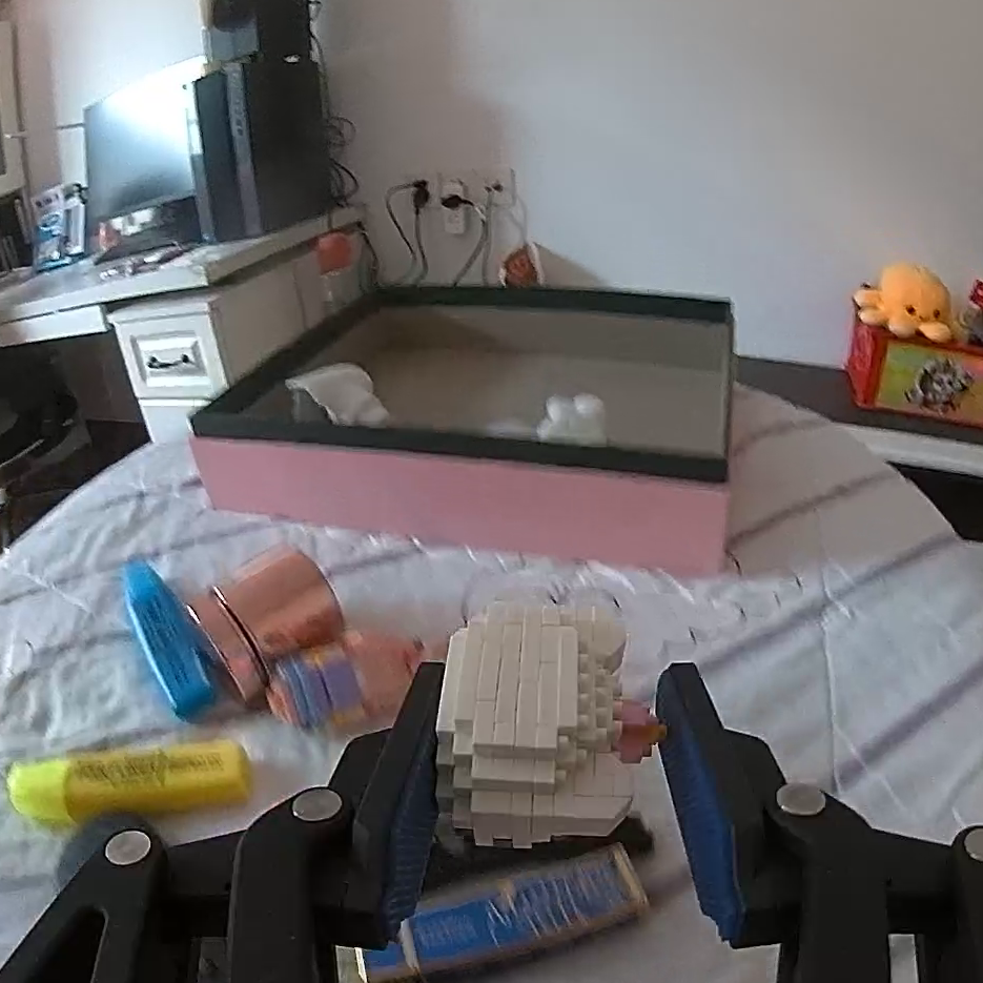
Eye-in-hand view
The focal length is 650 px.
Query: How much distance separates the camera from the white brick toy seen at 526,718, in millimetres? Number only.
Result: 95
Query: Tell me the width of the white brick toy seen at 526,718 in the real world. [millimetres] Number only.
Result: 28
